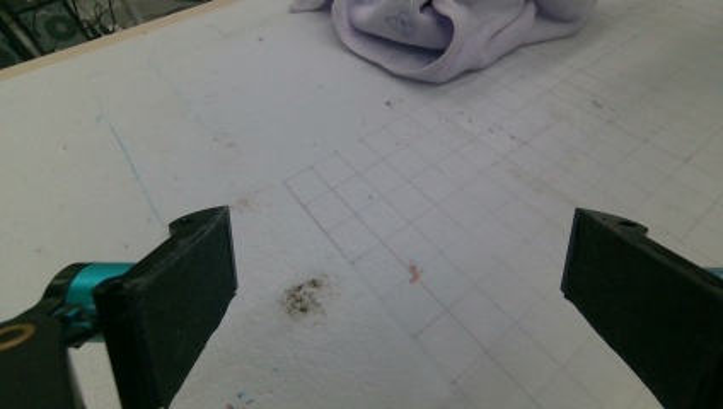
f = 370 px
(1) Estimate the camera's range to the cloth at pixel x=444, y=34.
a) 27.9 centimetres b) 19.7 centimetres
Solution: a
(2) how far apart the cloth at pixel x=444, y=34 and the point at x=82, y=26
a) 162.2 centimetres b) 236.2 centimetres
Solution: a
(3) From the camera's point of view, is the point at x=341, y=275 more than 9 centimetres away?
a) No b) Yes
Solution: b
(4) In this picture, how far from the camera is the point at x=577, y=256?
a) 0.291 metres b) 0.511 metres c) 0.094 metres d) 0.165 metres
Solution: c
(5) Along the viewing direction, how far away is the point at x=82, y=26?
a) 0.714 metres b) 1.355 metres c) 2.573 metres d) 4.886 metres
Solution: b
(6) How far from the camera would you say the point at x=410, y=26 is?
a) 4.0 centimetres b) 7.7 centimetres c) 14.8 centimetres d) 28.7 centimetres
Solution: d
